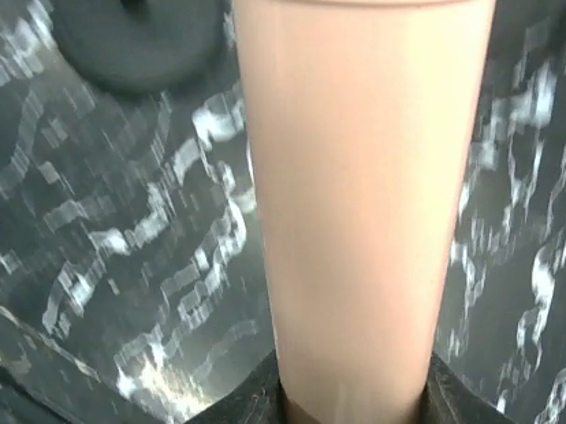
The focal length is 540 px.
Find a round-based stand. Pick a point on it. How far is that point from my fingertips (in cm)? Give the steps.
Where the fingertips would meet: at (354, 361), depth ≈ 14.9 cm
Round-based stand: at (136, 18), depth ≈ 36.4 cm
Ahead = object depth − fingertip depth = 36.4 − 14.9 = 21.5 cm
Right of the fingertips ≈ -15.2 cm
Down from the fingertips ≈ -20.6 cm
Straight-line distance = √(ahead² + right² + down²) = √(21.5² + (-15.2)² + (-20.6)²) = 33.4 cm
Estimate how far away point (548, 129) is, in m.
0.40
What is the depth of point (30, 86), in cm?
35.2
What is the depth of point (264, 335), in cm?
36.7
